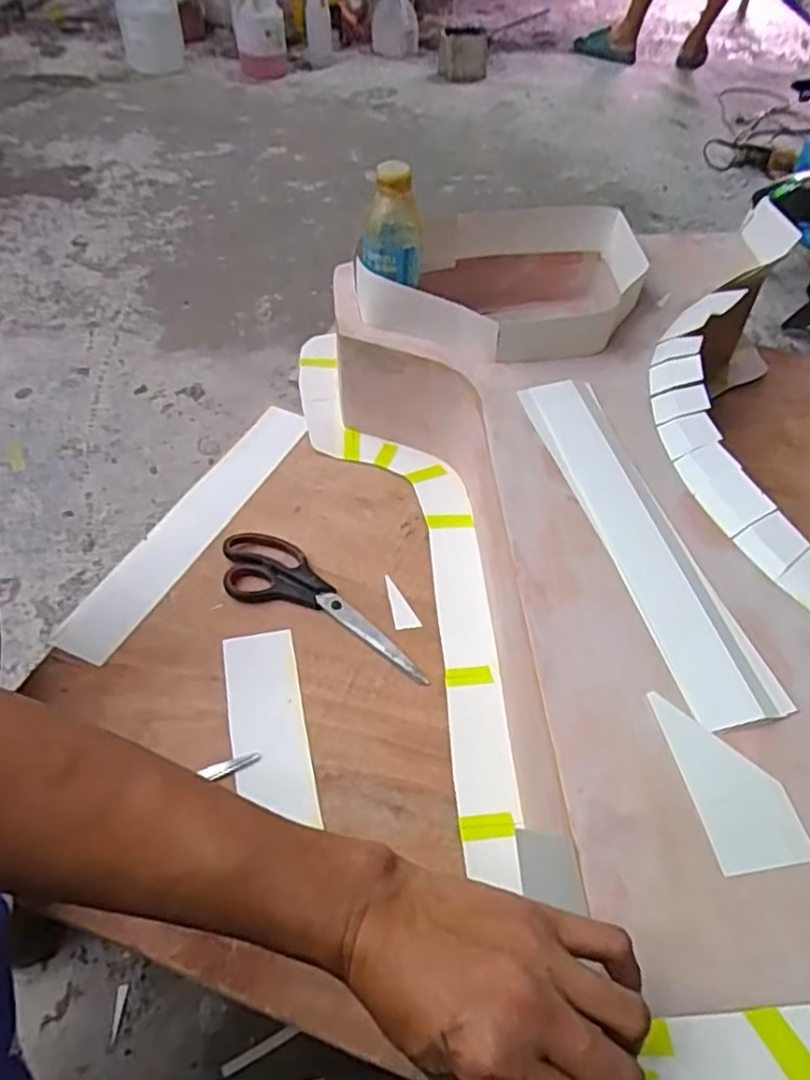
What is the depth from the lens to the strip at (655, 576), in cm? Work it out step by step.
Edge pixels: (535, 387), (751, 724)
Real size across the line of sight: about 32.1 cm
Apparent size = sqrt((751 - 535)^2 + (724 - 387)^2) = 400 px
Focal length: about 680 px
Depth = focal length * real size / apparent size = 680 * 32.1 / 400 = 54.6 cm
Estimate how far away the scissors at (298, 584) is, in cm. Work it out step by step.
Edge pixels: (222, 585), (429, 680)
Real size across the line of sight: about 21.3 cm
Apparent size = sqrt((429 - 222)^2 + (680 - 585)^2) = 228 px
Depth = focal length * real size / apparent size = 680 * 21.3 / 228 = 63.5 cm
